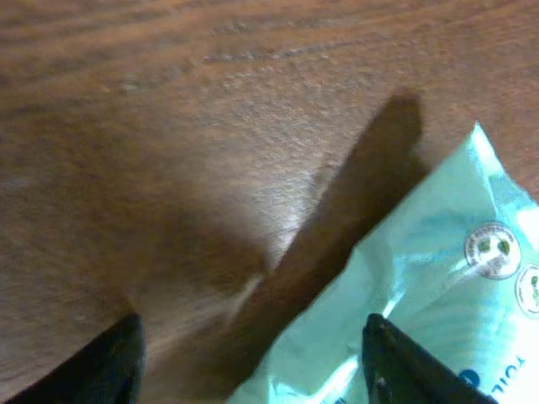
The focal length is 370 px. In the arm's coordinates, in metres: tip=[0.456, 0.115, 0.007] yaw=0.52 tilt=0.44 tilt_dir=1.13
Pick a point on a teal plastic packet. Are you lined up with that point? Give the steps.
Teal plastic packet: pixel (460, 268)
Going straight down, the gripper lands at: (229, 310)
Error right in the picture: about 0.057 m
Error up in the picture: about 0.015 m
Picture right, in the arm's axes = (cos(yaw), sin(yaw)) = (cos(0.52), sin(0.52)) = (0.868, 0.497)
Picture up, in the arm's axes = (-sin(yaw), cos(yaw)) = (-0.497, 0.868)
Move = error right * picture right + error up * picture up = 0.057 * (0.868, 0.497) + 0.015 * (-0.497, 0.868) = (0.042, 0.041) m
Target = tip + move = (0.456, 0.115) + (0.042, 0.041) = (0.498, 0.156) m
Length of the move = sqrt(0.042^2 + 0.041^2) = 0.059 m
Lined up (within 0.02 m)? 0.059 >= 0.02, so no
